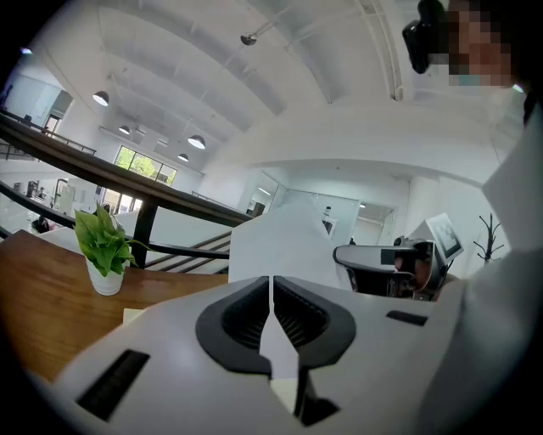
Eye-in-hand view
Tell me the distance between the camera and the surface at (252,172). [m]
3.49 metres
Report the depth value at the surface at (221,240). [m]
2.20 metres
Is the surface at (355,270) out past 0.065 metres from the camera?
yes
